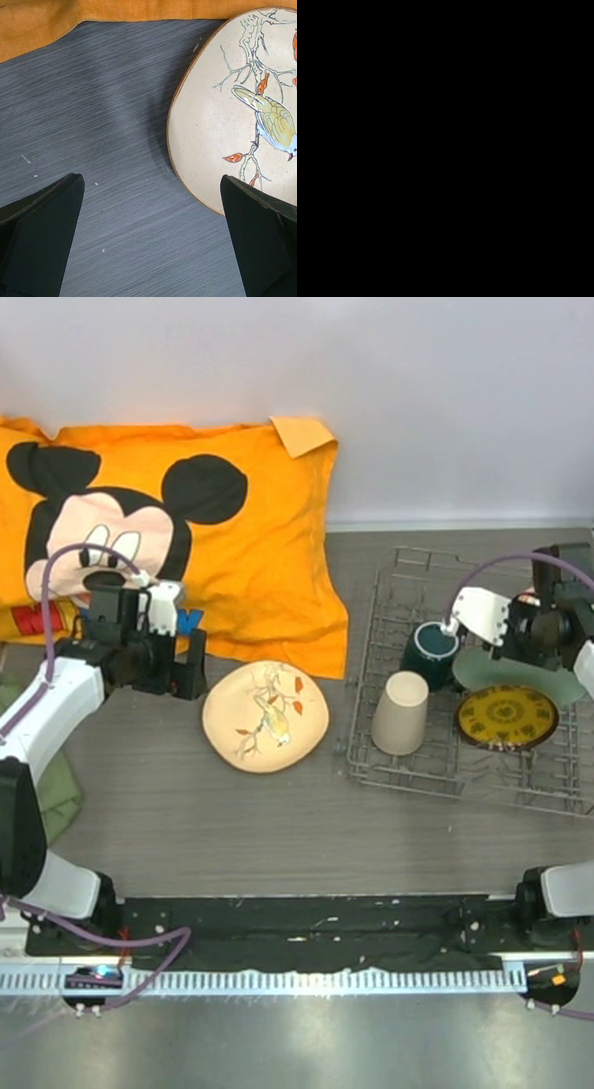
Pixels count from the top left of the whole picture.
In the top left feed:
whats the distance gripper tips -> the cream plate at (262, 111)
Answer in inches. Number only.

6.1

